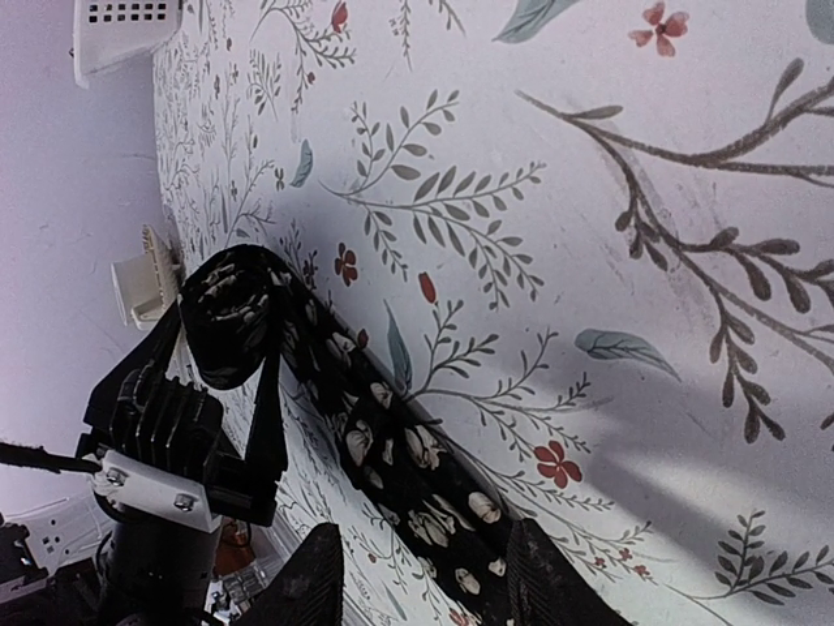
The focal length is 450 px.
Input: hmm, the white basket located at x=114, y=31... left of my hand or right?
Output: left
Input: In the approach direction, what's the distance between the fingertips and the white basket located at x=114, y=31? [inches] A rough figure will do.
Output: 12
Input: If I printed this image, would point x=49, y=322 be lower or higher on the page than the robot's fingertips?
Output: higher
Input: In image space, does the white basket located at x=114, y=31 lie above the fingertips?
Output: yes
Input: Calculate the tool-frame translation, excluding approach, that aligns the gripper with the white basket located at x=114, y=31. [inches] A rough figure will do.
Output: 11 to the left / 8 up
